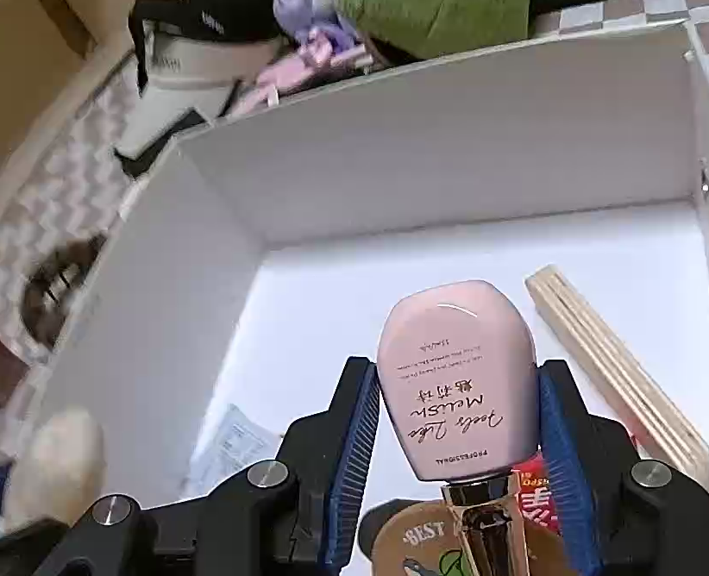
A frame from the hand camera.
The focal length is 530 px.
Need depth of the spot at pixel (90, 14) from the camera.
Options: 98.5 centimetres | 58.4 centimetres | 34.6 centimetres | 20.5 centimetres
98.5 centimetres
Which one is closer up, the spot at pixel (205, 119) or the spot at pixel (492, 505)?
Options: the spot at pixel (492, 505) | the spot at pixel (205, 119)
the spot at pixel (492, 505)
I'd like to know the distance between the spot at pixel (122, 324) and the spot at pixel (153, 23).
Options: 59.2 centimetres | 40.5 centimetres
40.5 centimetres
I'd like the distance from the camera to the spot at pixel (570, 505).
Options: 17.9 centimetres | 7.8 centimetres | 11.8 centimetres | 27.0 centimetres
7.8 centimetres
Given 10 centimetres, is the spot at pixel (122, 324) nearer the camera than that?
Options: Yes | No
No
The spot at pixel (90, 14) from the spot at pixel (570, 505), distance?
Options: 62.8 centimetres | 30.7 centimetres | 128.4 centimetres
128.4 centimetres
